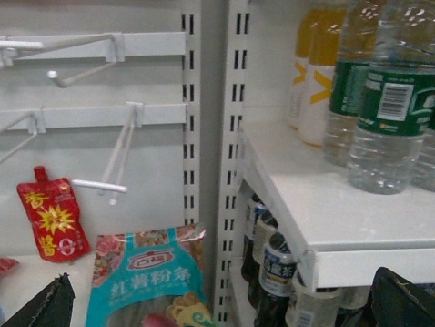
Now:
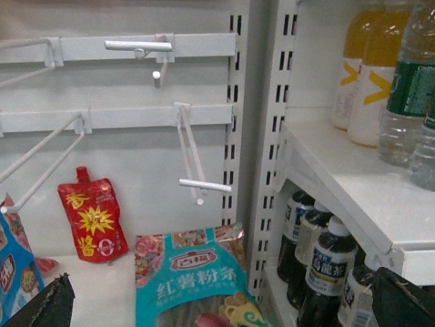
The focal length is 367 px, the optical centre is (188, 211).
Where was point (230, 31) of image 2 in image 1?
[182, 30]
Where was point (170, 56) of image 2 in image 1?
[120, 56]
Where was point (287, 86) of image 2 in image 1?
[242, 85]
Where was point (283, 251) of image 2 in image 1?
[245, 251]
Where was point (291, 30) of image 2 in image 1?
[244, 29]
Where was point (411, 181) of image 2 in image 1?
[348, 182]
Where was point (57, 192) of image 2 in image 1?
[16, 191]
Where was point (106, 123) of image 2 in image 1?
[59, 122]
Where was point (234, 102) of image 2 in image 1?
[190, 101]
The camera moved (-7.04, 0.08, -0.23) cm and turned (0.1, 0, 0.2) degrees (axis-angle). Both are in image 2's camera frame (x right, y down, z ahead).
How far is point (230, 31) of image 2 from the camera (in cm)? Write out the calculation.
Match in image 1: (182, 30)
Lens distortion: small
Without the rotation = (182, 30) rotated by (-0.1, 0, -0.2) degrees = (181, 31)
Shift in x = 181 - 230 = -49 px
Pixels from centre = 181 - 188 = -7 px
Depth = (focal length × move right - pixels from centre × move ahead) / shift = (367 × (-7.04) - (-7) × (-0.23)) / (-49) = (-2583.68 - 1.61) / (-49) = -2585.29 / (-49) = 52.8 cm
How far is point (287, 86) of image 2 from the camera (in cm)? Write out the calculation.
Match in image 1: (242, 85)
Lens distortion: small
Without the rotation = (242, 85) rotated by (-0.1, 0, -0.2) degrees = (242, 86)
Shift in x = 242 - 287 = -45 px
Pixels from centre = 242 - 188 = 54 px
Depth = (focal length × move right - pixels from centre × move ahead) / shift = (367 × (-7.04) - 54 × (-0.23)) / (-45) = (-2583.68 - (-12.42)) / (-45) = -2571.26 / (-45) = 57.1 cm
